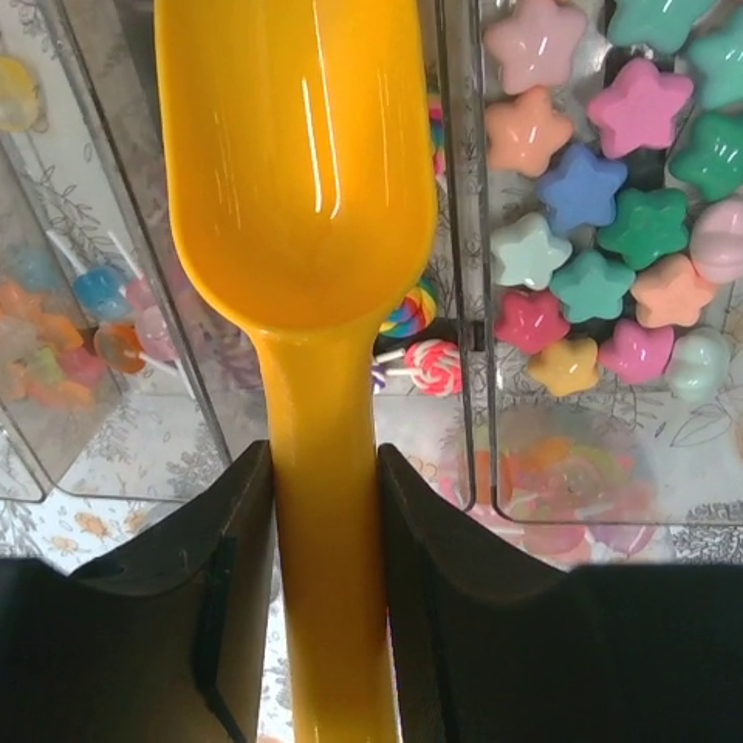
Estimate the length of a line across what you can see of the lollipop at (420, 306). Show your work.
Real size ≈ 2.1 cm
Opposite edges: (395, 337), (434, 289)
Apparent size = √((434 - 395)² + (337 - 289)²) = 62 px
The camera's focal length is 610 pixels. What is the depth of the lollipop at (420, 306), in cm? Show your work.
Depth = focal length × real size / apparent size = 610 × 2.1 / 62 = 20.7 cm
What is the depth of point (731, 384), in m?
0.210
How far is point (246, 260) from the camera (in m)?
0.144
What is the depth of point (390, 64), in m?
0.138
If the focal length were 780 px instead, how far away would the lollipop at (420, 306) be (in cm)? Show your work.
Depth = focal length × real size / apparent size = 780 × 2.1 / 62 = 26.4 cm
